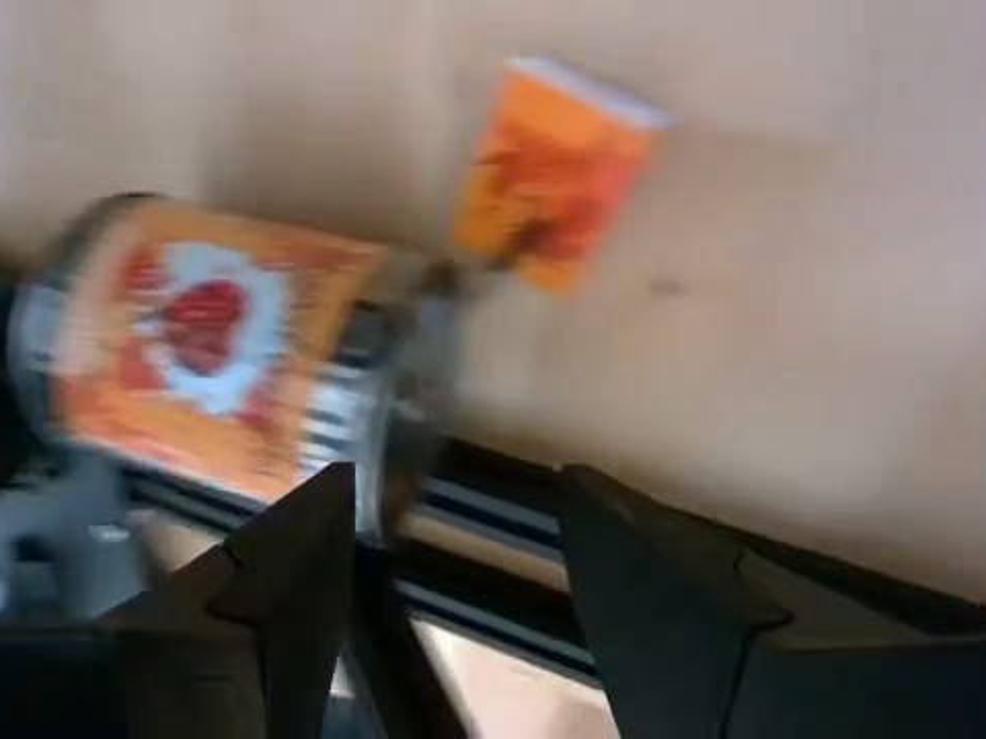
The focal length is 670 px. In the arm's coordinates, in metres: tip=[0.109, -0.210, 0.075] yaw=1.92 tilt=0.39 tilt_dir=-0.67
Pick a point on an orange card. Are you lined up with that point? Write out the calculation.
Orange card: at (555, 167)
Going straight down, the gripper lands at: (540, 287)
Error right in the picture ≈ 0.001 m
Error up in the picture ≈ 0.032 m
Picture right, in the arm's axes = (cos(yaw), sin(yaw)) = (cos(1.92), sin(1.92)) = (-0.342, 0.940)
Picture up, in the arm's axes = (-sin(yaw), cos(yaw)) = (-0.940, -0.342)
Move = error right × picture right + error up × picture up = 0.001 × (-0.342, 0.940) + 0.032 × (-0.940, -0.342) = (-0.030, -0.010) m
New position = tip + move = (0.109, -0.210) + (-0.030, -0.010) = (0.079, -0.220) m
Distance to move = √((-0.030)² + (-0.010)²) = 0.032 m
Lined up (within 0.02 m)? 0.032 ≥ 0.02, so no
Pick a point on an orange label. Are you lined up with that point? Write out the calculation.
Orange label: at (214, 352)
Going straight down, the gripper lands at: (540, 287)
Error right in the picture ≈ -0.061 m
Error up in the picture ≈ 0.002 m
Picture right, in the arm's axes = (cos(yaw), sin(yaw)) = (cos(1.92), sin(1.92)) = (-0.342, 0.940)
Picture up, in the arm's axes = (-sin(yaw), cos(yaw)) = (-0.940, -0.342)
Move = error right × picture right + error up × picture up = -0.061 × (-0.342, 0.940) + 0.002 × (-0.940, -0.342) = (0.019, -0.058) m
New position = tip + move = (0.109, -0.210) + (0.019, -0.058) = (0.128, -0.268) m
Distance to move = √(0.019² + (-0.058)²) = 0.061 m
Lined up (within 0.02 m)? 0.061 ≥ 0.02, so no
